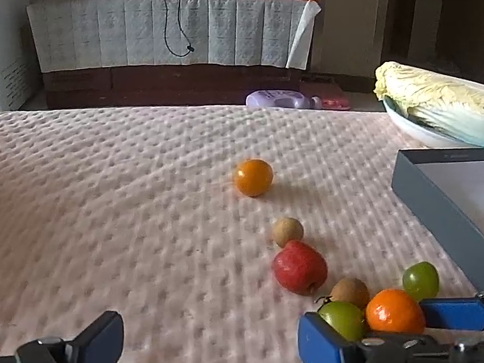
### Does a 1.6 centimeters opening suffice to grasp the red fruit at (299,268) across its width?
nope

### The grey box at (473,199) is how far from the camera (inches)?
14.9 inches

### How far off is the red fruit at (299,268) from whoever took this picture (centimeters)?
26.9 centimeters

